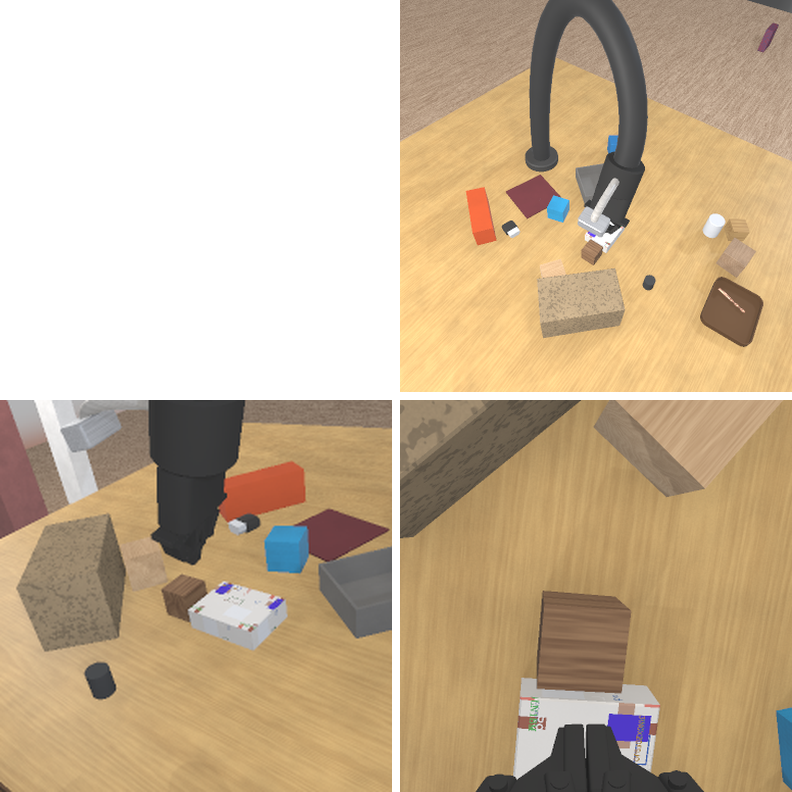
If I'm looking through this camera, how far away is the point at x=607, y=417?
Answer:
161 mm
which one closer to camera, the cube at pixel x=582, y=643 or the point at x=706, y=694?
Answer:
the cube at pixel x=582, y=643
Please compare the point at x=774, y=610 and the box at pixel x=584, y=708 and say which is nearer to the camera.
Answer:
the box at pixel x=584, y=708
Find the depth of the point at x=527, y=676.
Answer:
198 mm
